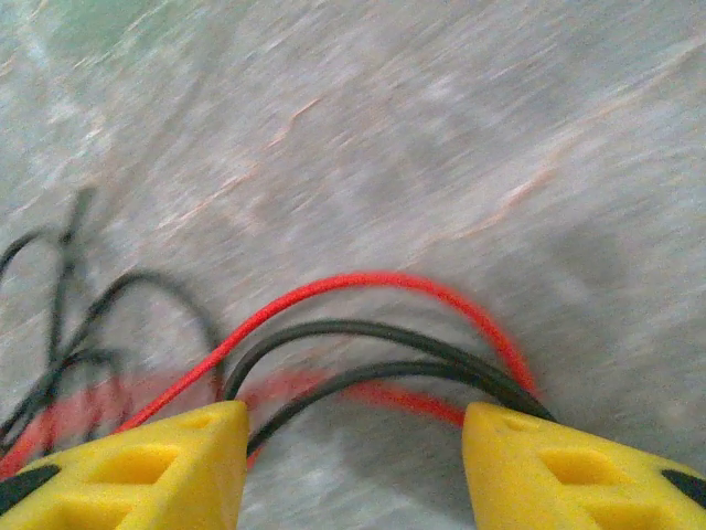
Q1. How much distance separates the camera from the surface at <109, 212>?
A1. 145 millimeters

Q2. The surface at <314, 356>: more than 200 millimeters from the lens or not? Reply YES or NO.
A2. NO

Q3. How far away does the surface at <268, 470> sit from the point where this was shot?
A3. 118 millimeters

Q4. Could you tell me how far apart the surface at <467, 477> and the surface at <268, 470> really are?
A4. 55 millimeters

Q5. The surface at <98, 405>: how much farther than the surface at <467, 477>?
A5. 51 millimeters

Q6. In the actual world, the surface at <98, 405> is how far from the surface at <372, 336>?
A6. 103 millimeters

